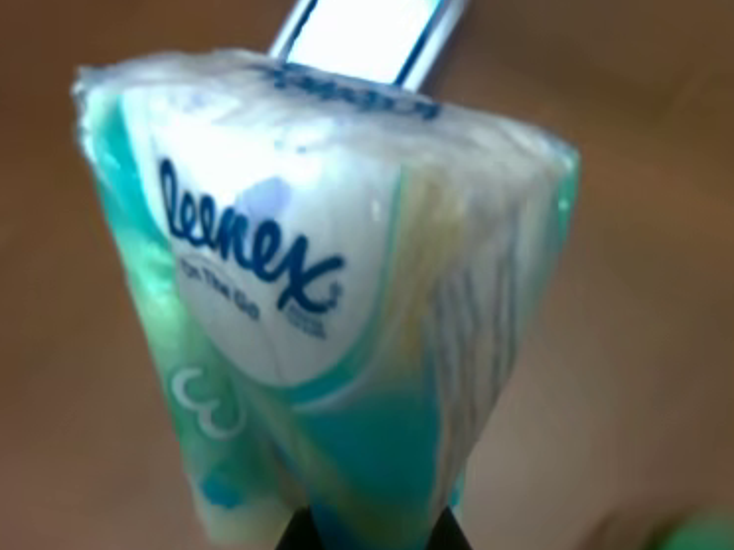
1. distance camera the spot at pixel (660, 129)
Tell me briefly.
The spot at pixel (660, 129) lies at roughly 0.414 meters from the camera.
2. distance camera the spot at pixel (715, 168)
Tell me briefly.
The spot at pixel (715, 168) lies at roughly 0.420 meters from the camera.
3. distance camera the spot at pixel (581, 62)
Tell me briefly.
The spot at pixel (581, 62) lies at roughly 0.401 meters from the camera.
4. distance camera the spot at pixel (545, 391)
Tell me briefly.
The spot at pixel (545, 391) lies at roughly 0.400 meters from the camera.
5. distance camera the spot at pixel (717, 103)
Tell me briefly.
The spot at pixel (717, 103) lies at roughly 0.382 meters from the camera.
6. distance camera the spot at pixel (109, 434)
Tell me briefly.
The spot at pixel (109, 434) lies at roughly 0.373 meters from the camera.
